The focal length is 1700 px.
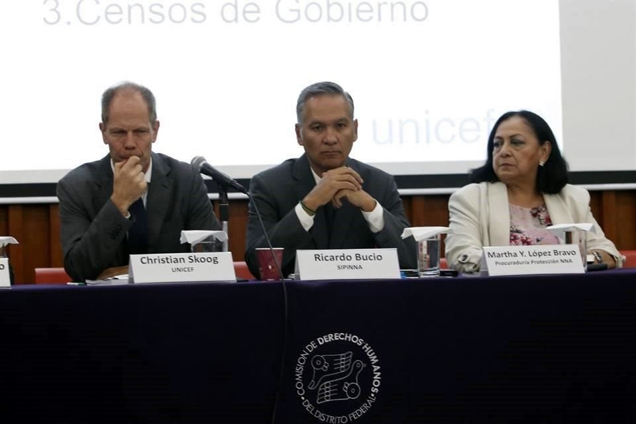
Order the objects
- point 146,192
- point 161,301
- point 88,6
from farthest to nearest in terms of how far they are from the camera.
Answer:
point 88,6, point 146,192, point 161,301

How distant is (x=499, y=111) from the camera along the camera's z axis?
8.18 meters

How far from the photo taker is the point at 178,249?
18.9 feet

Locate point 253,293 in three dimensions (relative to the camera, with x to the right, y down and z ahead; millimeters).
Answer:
(-151, 191, 3971)

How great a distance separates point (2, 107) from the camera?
26.2ft

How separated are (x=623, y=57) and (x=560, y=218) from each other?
2.24 metres

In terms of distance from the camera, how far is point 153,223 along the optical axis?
576 centimetres

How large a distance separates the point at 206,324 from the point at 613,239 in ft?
16.8

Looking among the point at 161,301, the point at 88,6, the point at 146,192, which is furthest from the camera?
the point at 88,6

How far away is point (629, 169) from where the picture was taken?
8422 mm

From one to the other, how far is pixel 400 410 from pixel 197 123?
14.0 feet

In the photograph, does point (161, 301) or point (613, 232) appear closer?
point (161, 301)

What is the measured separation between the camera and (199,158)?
181 inches

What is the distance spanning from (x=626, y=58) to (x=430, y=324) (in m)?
4.59

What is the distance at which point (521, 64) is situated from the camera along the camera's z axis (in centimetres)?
825

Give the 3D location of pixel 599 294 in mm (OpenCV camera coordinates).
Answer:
(674, 197, 4074)

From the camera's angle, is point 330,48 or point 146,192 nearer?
point 146,192

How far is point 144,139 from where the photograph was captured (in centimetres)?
573

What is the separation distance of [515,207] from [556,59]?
2.06 metres

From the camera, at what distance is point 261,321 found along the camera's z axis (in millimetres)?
3969

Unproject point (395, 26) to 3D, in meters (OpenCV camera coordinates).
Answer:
(0.37, -0.89, 8.18)

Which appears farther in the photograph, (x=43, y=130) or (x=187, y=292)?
(x=43, y=130)

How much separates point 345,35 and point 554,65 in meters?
1.04
